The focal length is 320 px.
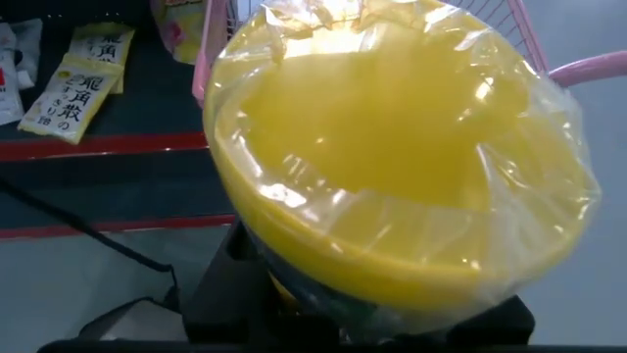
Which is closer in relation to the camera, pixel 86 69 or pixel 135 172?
pixel 86 69

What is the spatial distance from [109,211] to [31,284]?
331mm

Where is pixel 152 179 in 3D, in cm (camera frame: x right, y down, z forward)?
(-51.2, 0.6, 102.3)

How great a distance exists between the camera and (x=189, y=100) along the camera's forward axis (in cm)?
67.4

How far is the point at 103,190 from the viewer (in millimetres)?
1009

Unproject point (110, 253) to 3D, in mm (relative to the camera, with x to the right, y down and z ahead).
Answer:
(-652, 240, 1034)

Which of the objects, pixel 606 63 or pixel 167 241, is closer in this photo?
pixel 606 63

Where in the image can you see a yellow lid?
(393, 168)

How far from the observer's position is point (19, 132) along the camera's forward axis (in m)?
0.631

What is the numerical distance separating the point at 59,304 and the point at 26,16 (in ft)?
2.616

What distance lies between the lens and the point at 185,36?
658mm

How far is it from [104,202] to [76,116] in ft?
1.509

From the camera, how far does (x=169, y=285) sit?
100.5 centimetres

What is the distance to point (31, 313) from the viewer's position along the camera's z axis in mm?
973

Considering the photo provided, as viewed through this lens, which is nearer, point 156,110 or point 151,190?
point 156,110

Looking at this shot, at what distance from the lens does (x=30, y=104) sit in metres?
0.652

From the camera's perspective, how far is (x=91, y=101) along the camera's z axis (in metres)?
0.639

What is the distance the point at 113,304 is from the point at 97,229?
0.233 metres
